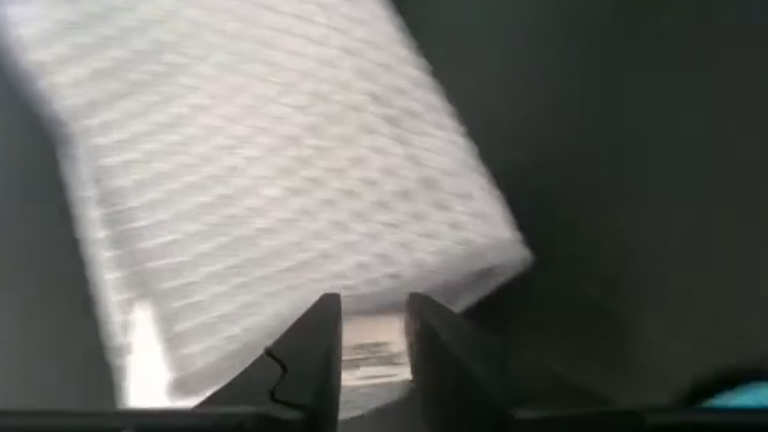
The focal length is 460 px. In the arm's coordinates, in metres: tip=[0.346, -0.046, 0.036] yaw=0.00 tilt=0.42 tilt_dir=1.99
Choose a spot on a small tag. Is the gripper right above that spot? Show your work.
Small tag: at (372, 359)
Going straight down, the gripper lands at: (385, 302)
Offset right in the picture: about -0.005 m
Offset up in the picture: about -0.018 m
Picture right, in the arm's axes = (cos(yaw), sin(yaw)) = (cos(0.00), sin(0.00)) = (1.000, 0.000)
Picture up, in the arm's axes = (-sin(yaw), cos(yaw)) = (0.000, 1.000)
Move = offset right * picture right + offset up * picture up = -0.005 * (1.000, 0.000) + (-0.018) * (0.000, 1.000) = (-0.005, -0.018) m
New position = tip + move = (0.346, -0.046) + (-0.005, -0.018) = (0.341, -0.064) m
Length of the move = sqrt((-0.005)^2 + (-0.018)^2) = 0.019 m
Lined up (within 0.02 m)? 0.019 < 0.02, so yes
